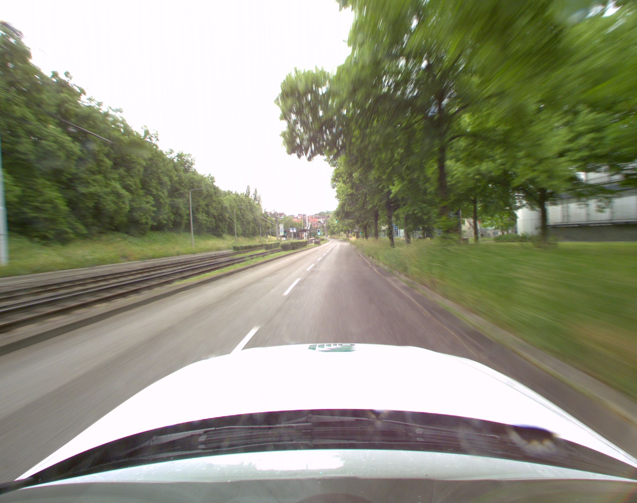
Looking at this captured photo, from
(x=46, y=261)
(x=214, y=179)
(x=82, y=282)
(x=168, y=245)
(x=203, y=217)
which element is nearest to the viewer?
(x=82, y=282)

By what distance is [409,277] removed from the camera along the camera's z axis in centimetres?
878

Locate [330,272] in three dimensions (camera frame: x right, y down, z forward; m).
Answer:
(0.60, 0.92, 13.12)

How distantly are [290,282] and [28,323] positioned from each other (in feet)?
21.3

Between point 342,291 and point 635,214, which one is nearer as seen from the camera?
point 342,291

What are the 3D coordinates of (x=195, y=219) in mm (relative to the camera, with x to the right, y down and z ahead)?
(-25216, -6689, 59613)

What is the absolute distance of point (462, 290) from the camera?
5.35 metres

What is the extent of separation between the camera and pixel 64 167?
27.6 m

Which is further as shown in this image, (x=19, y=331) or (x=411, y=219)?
(x=411, y=219)

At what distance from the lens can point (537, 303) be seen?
3538 millimetres

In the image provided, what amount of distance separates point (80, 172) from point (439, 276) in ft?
128

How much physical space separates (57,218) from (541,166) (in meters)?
35.2

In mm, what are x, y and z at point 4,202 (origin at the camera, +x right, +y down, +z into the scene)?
(-22216, -3457, 20945)

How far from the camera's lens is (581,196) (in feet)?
56.1

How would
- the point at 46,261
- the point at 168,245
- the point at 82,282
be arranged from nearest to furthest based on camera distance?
the point at 82,282, the point at 46,261, the point at 168,245

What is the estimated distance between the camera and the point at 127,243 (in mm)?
36510

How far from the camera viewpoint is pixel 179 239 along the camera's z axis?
50187 mm

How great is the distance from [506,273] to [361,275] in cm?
800

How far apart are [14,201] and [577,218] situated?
51.8 m

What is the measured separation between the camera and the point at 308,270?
544 inches

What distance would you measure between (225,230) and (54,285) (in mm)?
66036

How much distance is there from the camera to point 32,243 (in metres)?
25.3

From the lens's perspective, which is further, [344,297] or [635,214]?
[635,214]
